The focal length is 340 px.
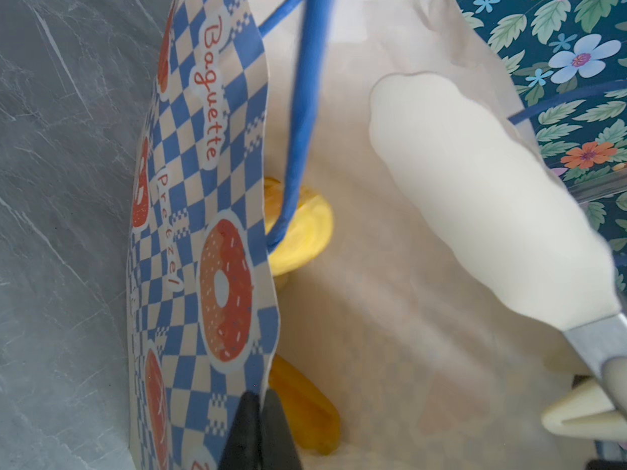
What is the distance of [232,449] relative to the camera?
0.070m

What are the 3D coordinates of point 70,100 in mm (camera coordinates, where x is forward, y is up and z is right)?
(312, 132, -256)

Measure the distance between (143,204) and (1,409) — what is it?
0.232m

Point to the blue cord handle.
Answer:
(307, 95)

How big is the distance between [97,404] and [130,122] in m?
0.263

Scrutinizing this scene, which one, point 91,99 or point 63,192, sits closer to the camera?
point 63,192

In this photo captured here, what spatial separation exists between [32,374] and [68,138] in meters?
0.208

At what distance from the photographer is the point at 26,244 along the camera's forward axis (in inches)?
10.47

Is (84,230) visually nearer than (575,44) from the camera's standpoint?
Yes

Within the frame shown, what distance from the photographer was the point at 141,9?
0.382 meters

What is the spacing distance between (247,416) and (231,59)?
0.311ft

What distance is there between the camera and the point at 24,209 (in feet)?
0.886

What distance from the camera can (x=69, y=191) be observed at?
0.294 metres

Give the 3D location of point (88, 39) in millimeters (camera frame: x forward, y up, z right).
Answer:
(337, 208, -256)

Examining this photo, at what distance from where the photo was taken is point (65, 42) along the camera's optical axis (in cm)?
32.3

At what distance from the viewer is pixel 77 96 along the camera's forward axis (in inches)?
12.49

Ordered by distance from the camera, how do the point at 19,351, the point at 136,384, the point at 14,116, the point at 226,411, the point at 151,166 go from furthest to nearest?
the point at 14,116
the point at 19,351
the point at 136,384
the point at 151,166
the point at 226,411

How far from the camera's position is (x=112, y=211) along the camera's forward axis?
0.311 metres
